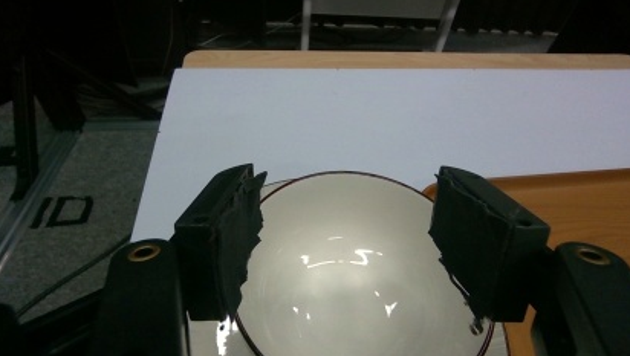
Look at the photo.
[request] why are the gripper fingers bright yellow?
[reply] They aren't yellow, the gripper fingers are black.
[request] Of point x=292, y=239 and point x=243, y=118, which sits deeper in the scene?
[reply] Point x=243, y=118
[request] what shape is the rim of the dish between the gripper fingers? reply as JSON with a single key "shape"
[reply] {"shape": "round"}
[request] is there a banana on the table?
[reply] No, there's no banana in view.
